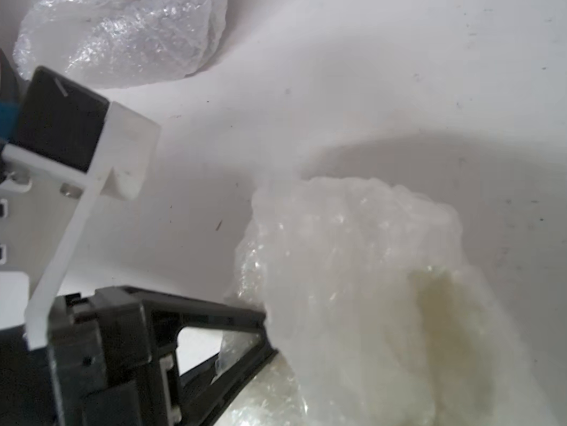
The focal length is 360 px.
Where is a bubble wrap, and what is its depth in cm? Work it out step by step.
Position in the image: (122, 23)
Opposite edges: (26, 13), (225, 13)
Size in the image = 225 - 26 = 199 px
True size ≈ 13.4 cm
Depth = focal length × true size / size in the image = 360 × 13.4 / 199 = 24.2 cm
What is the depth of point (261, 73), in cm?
27.5
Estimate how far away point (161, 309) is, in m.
0.138
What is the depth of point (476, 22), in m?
0.217
